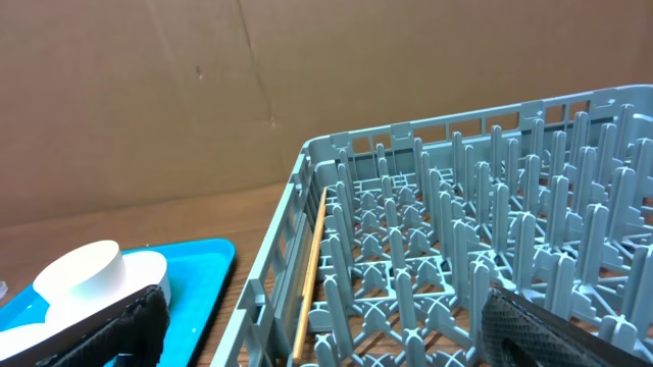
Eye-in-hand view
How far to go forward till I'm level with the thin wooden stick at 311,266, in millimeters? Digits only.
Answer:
216
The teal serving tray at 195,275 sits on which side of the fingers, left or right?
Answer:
left
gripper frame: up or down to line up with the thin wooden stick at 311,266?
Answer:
down
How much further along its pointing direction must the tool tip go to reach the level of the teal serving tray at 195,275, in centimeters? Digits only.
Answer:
26
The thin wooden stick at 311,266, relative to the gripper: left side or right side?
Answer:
left
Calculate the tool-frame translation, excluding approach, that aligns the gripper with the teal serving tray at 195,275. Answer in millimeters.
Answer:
left: 168, then down: 216
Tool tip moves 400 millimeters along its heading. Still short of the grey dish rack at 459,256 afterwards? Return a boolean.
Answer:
False
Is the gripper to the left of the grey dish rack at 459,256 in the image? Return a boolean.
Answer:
True
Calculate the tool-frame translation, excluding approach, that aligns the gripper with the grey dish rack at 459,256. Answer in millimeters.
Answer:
right: 117, then down: 107
